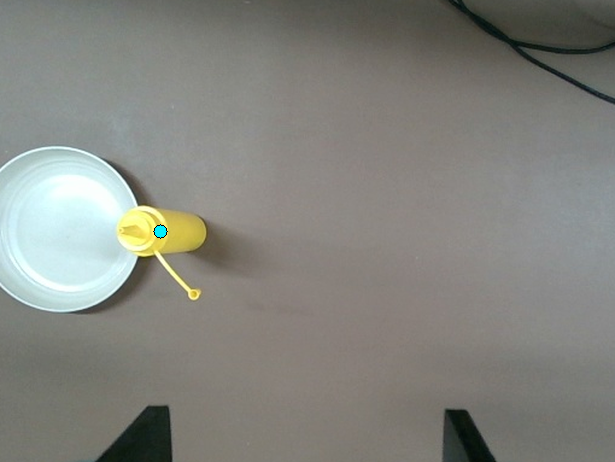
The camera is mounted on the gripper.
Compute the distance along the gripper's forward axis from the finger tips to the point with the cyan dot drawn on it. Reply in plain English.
In the gripper's forward direction, the gap from the tips to the point with the cyan dot drawn on it measures 10.8 in.
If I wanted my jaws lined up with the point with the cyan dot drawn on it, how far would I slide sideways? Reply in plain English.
The side offset from the fingertips to the point with the cyan dot drawn on it works out to 6.1 in to the left.
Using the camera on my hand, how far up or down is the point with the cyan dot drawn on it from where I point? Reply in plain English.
In the tool frame, the up-or-down offset from the tool line to the point with the cyan dot drawn on it is 1.8 in up.
